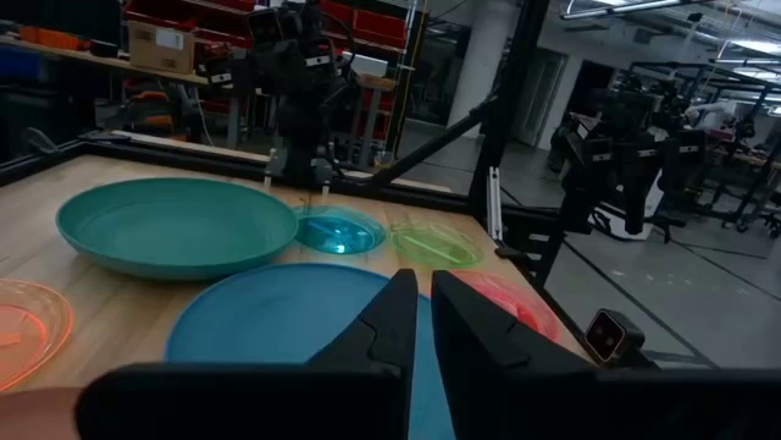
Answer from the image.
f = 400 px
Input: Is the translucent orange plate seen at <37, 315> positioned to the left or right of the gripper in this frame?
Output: left
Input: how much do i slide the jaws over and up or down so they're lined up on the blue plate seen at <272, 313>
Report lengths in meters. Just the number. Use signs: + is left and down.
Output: (+0.128, +0.156)
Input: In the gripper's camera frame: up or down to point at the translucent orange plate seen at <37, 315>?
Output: down
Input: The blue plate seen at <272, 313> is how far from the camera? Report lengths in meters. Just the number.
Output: 0.382
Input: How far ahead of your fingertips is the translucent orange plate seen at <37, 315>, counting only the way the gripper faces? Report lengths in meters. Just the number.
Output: 0.185
